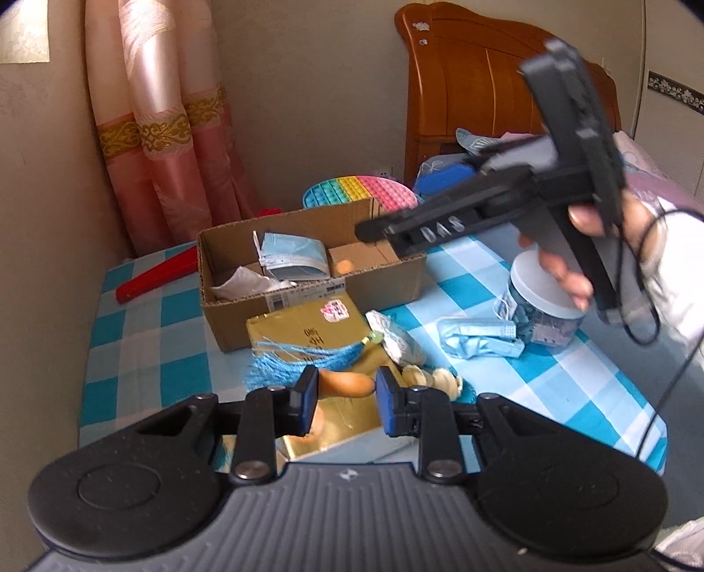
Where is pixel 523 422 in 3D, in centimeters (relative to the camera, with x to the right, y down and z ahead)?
(5.1, 3.7, 8.0)

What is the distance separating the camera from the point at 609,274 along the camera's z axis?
0.15 metres

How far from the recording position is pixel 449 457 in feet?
0.21

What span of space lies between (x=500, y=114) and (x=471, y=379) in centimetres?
126.6

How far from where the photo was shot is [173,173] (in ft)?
1.48

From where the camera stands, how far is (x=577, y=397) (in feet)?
0.85

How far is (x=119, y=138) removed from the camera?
1.383ft

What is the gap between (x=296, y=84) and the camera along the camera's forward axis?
3.122 ft

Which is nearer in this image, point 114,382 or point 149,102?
point 114,382

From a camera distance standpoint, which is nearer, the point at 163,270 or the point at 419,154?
the point at 163,270

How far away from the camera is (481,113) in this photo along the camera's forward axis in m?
1.07

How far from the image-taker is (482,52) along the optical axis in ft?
3.14

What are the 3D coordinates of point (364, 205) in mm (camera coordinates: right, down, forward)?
(21, -117, 414)

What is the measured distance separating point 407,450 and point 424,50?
47.29 inches

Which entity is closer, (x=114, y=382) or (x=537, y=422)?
(x=537, y=422)

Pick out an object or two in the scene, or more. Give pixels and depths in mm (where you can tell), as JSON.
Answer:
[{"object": "gold tissue pack", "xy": [317, 348], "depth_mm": 243}, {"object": "tabletop", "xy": [145, 343], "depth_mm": 321}, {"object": "folded blue masks", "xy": [293, 260], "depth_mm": 370}, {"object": "cardboard box", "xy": [308, 282]}, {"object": "jar", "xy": [544, 304], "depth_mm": 269}]

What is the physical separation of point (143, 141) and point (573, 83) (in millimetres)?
571

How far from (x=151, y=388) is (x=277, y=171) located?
1008 mm
